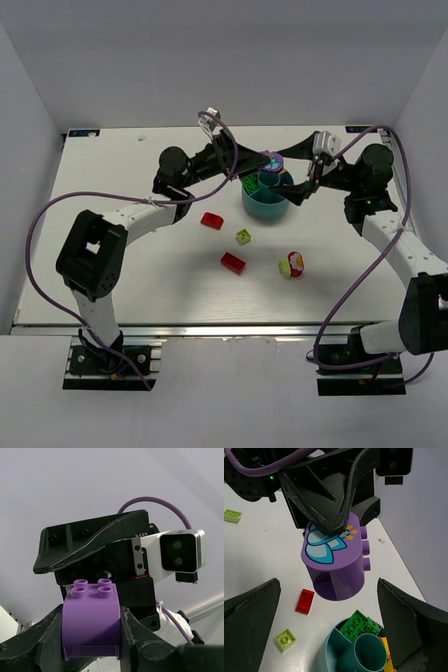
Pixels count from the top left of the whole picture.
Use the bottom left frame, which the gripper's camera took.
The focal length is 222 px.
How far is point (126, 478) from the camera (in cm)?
58.2
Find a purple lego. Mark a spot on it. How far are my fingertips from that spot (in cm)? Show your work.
Where the fingertips would meet: pixel (92, 610), depth ≈ 14.9 cm
Purple lego: pixel (92, 619), depth ≈ 12.0 cm
Ahead = object depth - fingertip depth = 12.0 - 14.9 = -2.9 cm
Right of the fingertips ≈ 0.1 cm
Down from the fingertips ≈ 0.2 cm
Total distance = √(ahead² + right² + down²) = √((-2.9)² + 0.1² + 0.2²) = 2.9 cm
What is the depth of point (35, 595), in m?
0.719
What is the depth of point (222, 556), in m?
0.750
